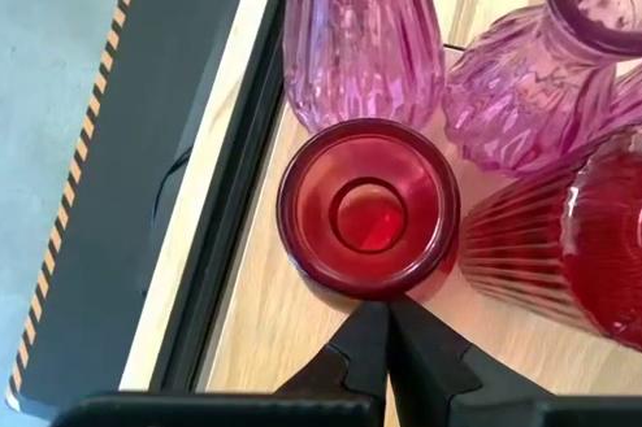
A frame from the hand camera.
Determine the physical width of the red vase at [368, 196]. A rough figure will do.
~4 cm

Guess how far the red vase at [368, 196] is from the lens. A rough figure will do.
~10 cm

